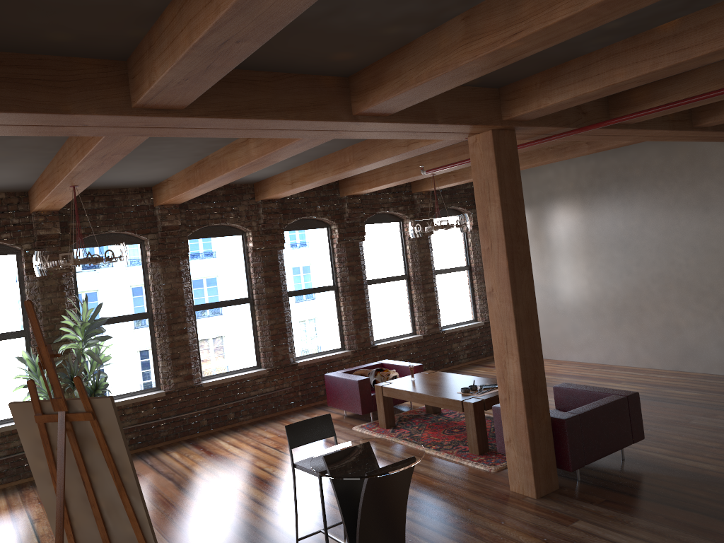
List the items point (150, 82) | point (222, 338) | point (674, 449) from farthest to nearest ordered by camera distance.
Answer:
point (222, 338)
point (674, 449)
point (150, 82)

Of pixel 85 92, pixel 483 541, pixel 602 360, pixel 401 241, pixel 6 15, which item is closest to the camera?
pixel 6 15

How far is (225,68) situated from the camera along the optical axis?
2.98m

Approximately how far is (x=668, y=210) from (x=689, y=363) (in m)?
2.16

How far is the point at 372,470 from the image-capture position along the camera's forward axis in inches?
143

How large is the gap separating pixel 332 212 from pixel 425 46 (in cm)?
634

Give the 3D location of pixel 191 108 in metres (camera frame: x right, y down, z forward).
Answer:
(-0.99, -0.78, 3.66)

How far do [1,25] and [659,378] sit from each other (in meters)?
8.63

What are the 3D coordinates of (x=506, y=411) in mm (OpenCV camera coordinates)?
(1235, 1446, 5348)

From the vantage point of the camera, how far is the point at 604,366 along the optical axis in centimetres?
977

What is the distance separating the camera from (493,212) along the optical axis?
5.27 metres

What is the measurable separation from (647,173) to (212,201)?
625cm

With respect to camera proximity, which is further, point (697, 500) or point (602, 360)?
point (602, 360)

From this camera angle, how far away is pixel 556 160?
8345mm

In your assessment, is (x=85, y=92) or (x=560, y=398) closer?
(x=85, y=92)

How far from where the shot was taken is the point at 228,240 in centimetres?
912

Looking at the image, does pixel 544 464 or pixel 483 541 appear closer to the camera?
pixel 483 541

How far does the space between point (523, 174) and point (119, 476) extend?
8.90 m

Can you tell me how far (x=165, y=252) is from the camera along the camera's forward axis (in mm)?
8364

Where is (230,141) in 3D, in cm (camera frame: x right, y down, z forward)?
(-126, -96, 598)

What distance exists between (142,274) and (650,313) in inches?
286

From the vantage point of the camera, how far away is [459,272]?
37.8ft

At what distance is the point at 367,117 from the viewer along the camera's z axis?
14.3ft
